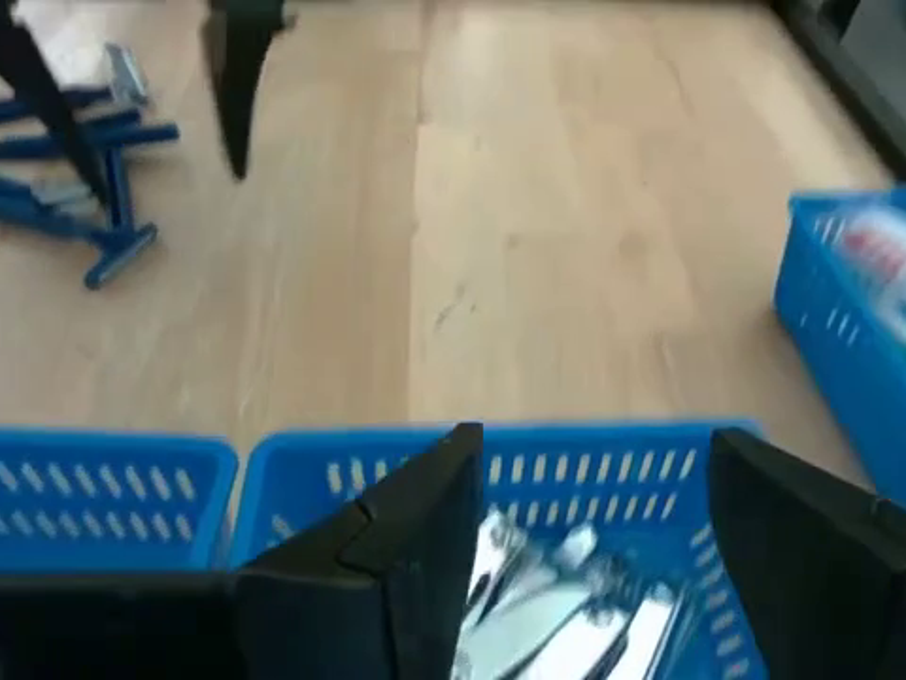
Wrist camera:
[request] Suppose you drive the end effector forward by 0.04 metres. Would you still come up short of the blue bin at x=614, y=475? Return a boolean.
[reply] True
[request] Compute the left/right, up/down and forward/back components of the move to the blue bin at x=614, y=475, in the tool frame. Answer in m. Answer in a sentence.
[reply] The hand-frame displacement from the fingertips to the blue bin at x=614, y=475 is 0.016 metres to the right, 0.055 metres down and 0.077 metres forward.
